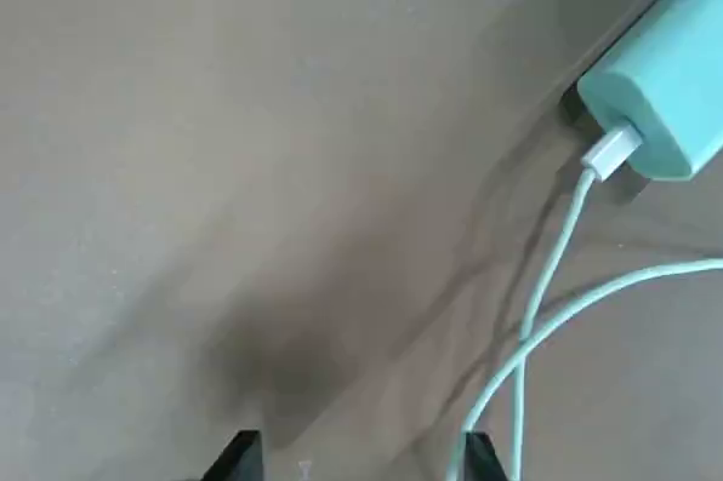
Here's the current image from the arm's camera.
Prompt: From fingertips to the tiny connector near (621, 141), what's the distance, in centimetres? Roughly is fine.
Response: Approximately 13 centimetres

